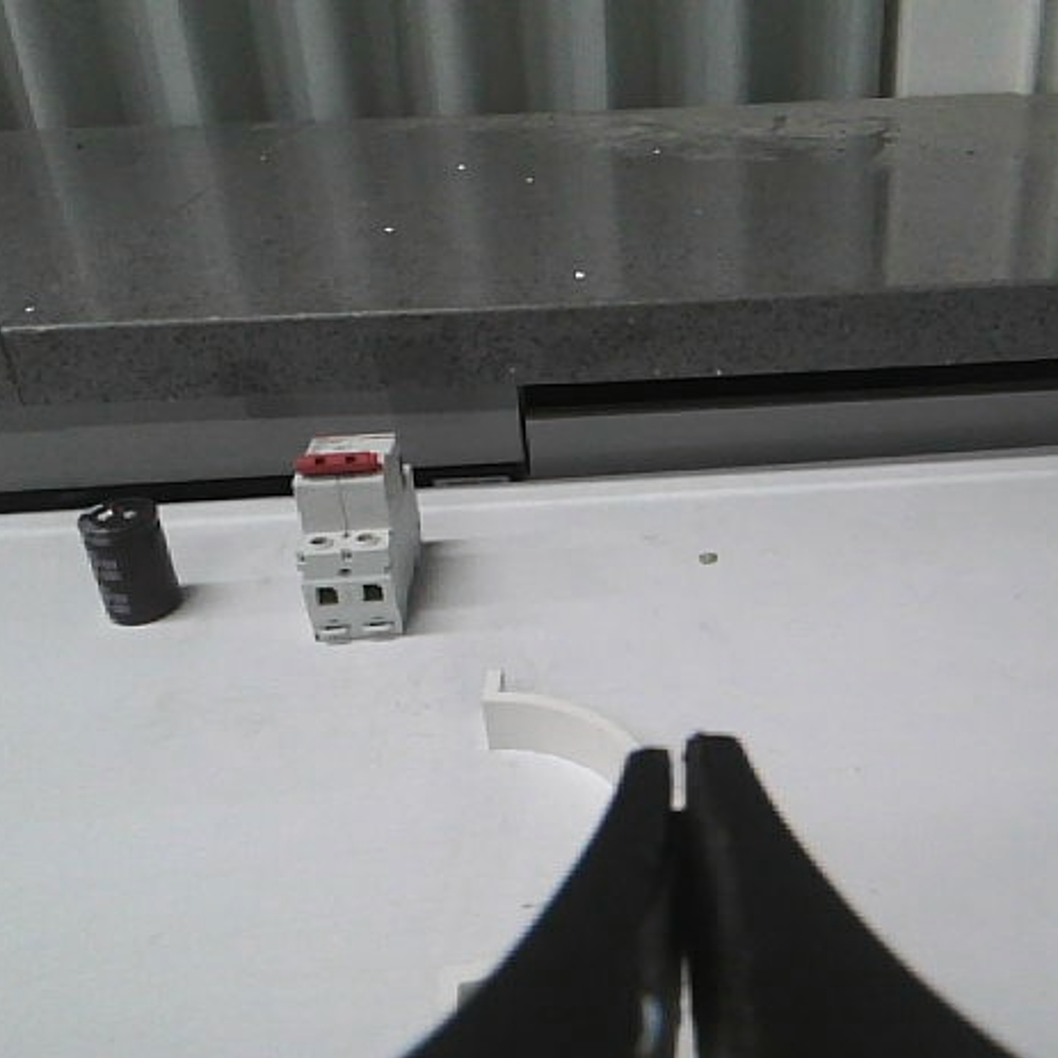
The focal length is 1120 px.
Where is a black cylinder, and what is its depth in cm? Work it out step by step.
Pixel: (124, 542)
Edge pixels: (111, 501), (151, 620)
Size in pixels = √((151 - 111)² + (620 - 501)²) = 126 px
True size ≈ 5.1 cm
Depth = focal length × true size / size in pixels = 1120 × 5.1 / 126 = 45.3 cm
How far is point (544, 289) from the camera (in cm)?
55.2
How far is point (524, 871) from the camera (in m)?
0.344
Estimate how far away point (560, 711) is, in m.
0.382
